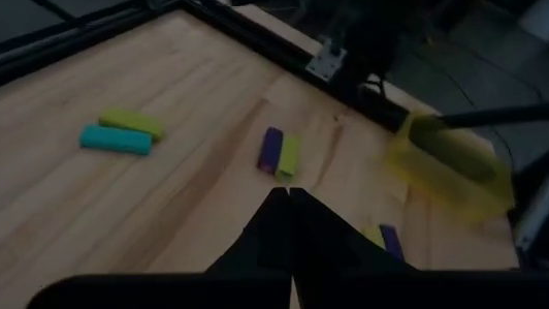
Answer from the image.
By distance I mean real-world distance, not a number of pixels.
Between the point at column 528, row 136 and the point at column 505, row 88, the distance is 84 cm.
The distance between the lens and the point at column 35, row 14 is 171 cm.
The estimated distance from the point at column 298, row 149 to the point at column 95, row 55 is 33 cm.
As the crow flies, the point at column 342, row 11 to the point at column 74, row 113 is 268 cm.
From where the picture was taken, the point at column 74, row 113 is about 39 cm away.
